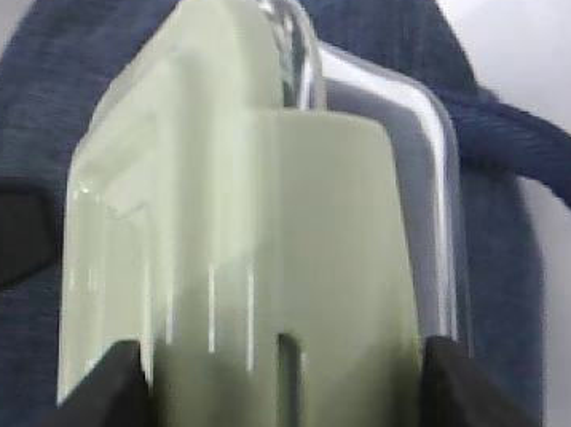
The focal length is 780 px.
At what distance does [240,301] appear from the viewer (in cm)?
9.6

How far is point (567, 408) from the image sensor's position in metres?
0.309

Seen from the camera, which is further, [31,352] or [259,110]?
[31,352]

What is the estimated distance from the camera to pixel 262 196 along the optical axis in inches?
3.82

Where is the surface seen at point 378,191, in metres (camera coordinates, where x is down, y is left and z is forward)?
(-0.003, -0.013, 0.105)

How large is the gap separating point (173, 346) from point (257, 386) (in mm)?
15

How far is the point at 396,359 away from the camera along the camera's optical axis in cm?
10.2

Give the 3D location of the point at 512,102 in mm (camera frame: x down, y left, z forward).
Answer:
(-50, -103, 357)

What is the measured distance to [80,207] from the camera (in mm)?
176

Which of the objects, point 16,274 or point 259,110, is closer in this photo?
point 259,110

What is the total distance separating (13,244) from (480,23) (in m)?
0.247

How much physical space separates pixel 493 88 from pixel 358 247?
0.287 meters

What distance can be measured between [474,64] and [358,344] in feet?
1.001

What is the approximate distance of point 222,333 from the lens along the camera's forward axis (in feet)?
0.320

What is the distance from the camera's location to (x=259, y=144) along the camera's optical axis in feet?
0.324

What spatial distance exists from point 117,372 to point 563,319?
10.00 inches

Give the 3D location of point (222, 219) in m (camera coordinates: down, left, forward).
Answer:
(0.001, 0.008, 0.101)

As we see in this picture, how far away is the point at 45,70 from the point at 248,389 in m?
0.184

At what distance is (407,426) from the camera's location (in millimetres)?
104

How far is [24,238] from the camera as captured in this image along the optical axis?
0.238 m
